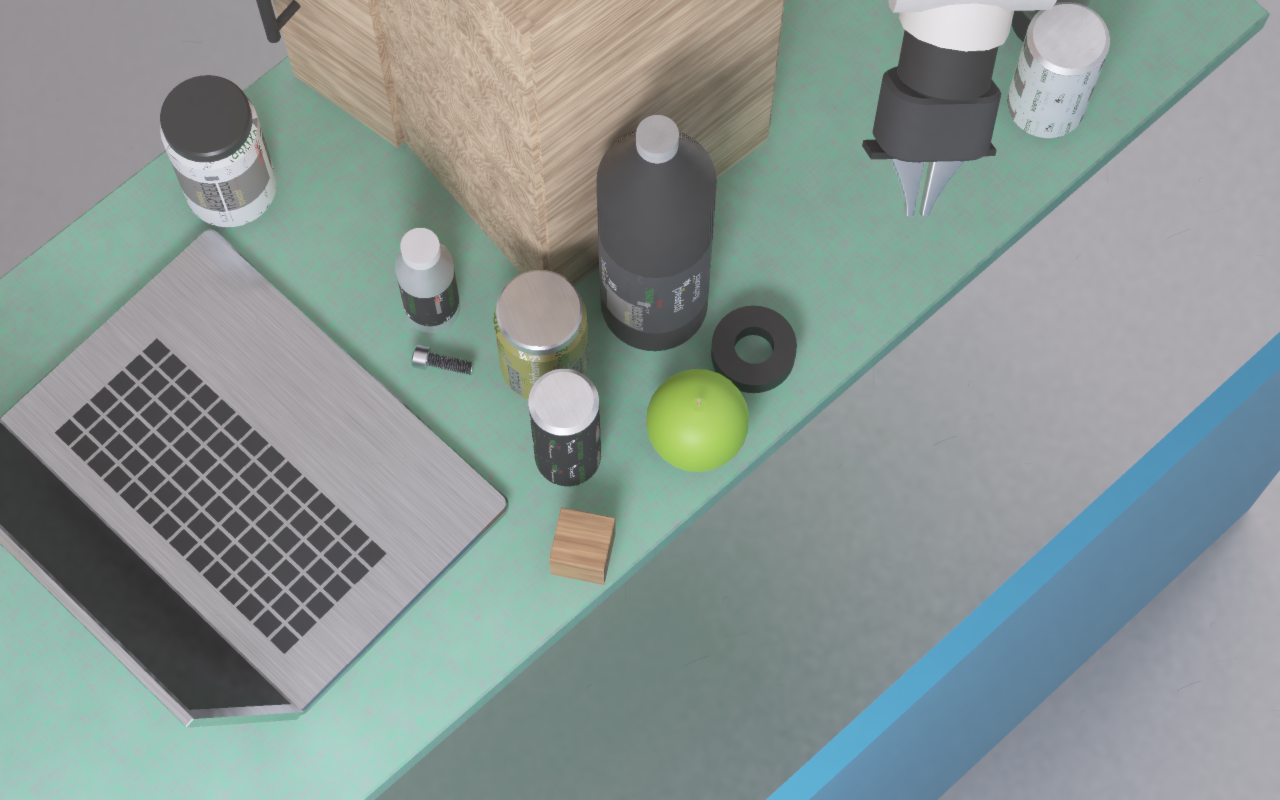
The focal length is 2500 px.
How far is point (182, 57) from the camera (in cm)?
308.6
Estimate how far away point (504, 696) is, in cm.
281.5
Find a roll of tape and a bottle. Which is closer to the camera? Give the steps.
Roll of tape: pixel (761, 327), depth ≈ 201.1 cm
Bottle: pixel (655, 235), depth ≈ 180.5 cm
Comparison: 180.5 < 201.1
Answer: bottle
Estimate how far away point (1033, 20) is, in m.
1.993
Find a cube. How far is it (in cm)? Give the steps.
Pixel: (582, 546)
Edges: (576, 578), (588, 513)
Size in the image = √((588 - 576)² + (578 - 513)²) = 66 px
Actual size ≈ 5.1 cm
Distance from the camera = focal length · actual size / size in the image = 2500 · 5.1 / 66 = 193.2 cm
